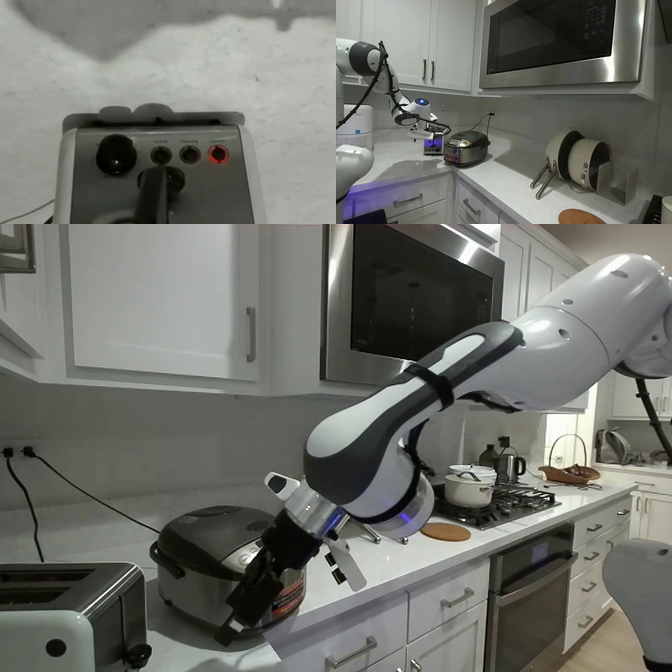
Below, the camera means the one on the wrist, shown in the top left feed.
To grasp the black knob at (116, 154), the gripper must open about 3.0 cm.
